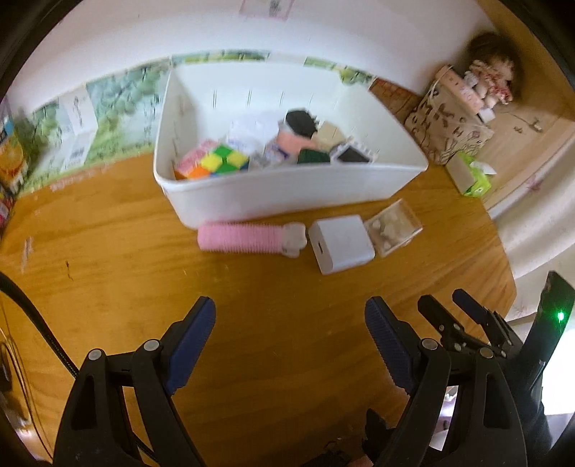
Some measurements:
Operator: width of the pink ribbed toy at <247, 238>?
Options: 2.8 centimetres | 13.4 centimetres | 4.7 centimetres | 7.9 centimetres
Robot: 2.8 centimetres
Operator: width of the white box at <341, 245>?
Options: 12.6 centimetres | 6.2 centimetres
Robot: 6.2 centimetres
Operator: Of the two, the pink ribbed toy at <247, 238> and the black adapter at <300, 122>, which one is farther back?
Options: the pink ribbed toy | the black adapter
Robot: the black adapter
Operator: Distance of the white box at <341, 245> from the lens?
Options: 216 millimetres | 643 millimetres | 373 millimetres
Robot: 216 millimetres
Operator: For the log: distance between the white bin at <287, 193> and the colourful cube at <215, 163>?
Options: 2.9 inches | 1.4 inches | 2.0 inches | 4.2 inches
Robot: 2.9 inches
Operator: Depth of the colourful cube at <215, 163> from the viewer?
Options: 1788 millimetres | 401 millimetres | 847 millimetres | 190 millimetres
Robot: 190 millimetres
